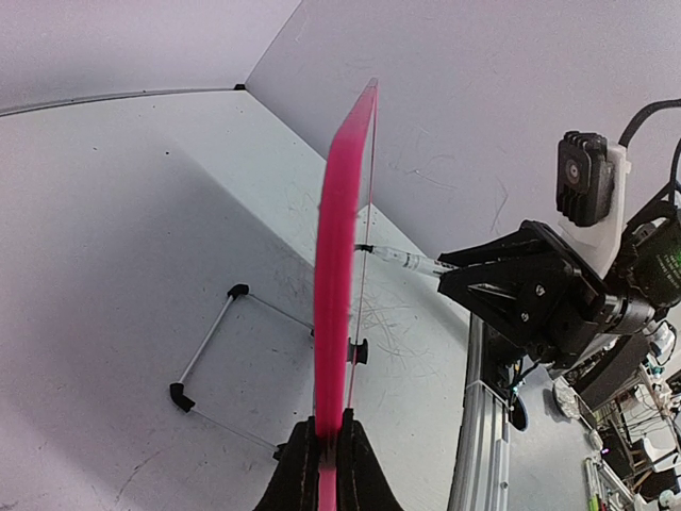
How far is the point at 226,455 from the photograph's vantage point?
253mm

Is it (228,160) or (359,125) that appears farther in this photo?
(228,160)

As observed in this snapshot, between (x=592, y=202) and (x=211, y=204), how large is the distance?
1.352ft

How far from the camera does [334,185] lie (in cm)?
6.7

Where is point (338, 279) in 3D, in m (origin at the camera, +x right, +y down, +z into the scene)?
(0.001, 0.006, 0.068)

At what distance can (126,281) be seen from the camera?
30.0 centimetres

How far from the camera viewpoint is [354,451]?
0.074m

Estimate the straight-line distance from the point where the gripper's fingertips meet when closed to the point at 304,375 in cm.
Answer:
28.2

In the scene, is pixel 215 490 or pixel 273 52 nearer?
pixel 215 490

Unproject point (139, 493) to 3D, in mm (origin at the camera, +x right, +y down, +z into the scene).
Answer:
(-135, 173, 191)

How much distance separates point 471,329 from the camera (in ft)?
2.215

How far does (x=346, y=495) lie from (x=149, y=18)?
2.004 feet

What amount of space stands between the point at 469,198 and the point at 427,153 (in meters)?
0.130

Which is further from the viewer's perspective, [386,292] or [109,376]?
[386,292]

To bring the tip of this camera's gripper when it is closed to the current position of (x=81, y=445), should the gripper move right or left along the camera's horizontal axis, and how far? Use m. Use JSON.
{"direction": "left", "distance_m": 0.176}

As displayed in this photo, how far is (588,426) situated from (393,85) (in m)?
1.043

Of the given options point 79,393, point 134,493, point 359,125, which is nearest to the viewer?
point 359,125

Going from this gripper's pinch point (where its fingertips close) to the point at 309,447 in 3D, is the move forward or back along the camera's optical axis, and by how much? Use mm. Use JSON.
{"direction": "back", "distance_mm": 18}

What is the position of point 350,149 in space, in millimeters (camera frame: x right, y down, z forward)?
(4, -20, 72)

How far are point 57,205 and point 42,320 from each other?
0.432 ft

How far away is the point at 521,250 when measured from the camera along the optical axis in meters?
0.219

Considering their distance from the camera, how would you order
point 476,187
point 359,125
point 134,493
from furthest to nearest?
point 476,187, point 134,493, point 359,125

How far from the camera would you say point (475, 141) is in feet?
2.215

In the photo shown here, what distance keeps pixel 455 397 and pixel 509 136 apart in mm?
504

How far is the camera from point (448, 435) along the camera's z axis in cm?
42.9

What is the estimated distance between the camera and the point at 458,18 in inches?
23.38

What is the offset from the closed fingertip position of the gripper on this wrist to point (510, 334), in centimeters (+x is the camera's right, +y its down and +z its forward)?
(12.0, 0.6, 12.6)
